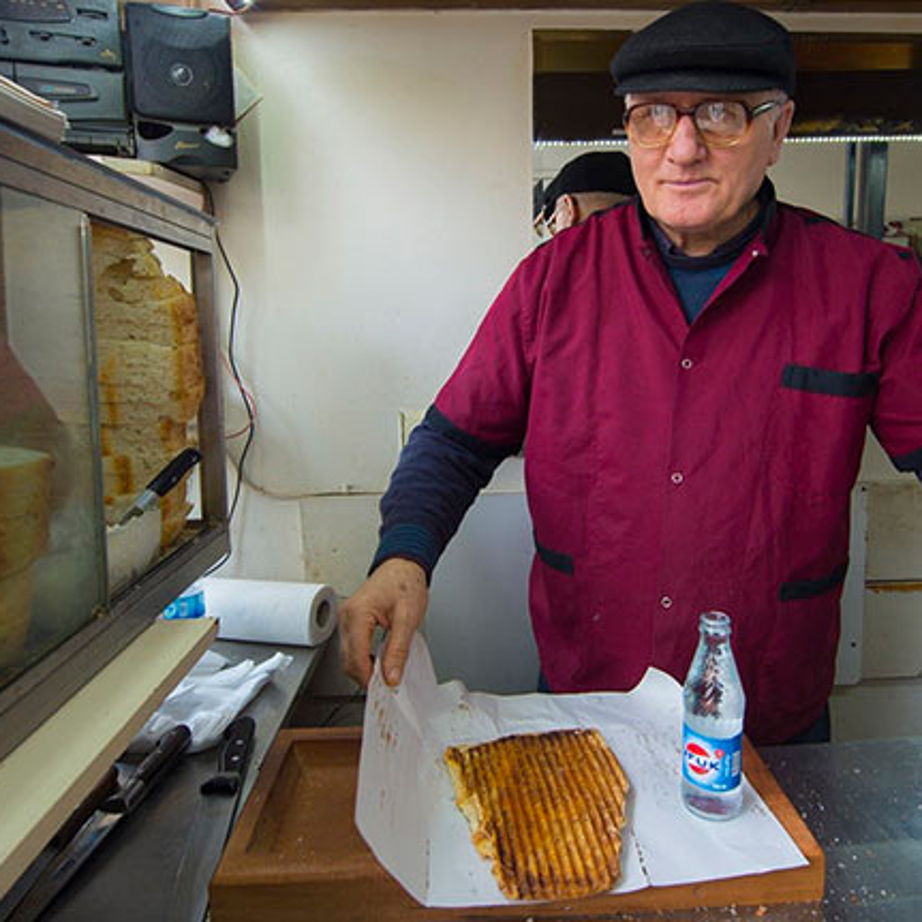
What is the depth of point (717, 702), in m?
0.948
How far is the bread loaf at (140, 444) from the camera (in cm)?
116.9
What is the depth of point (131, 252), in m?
1.104
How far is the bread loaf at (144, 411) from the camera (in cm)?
115.2
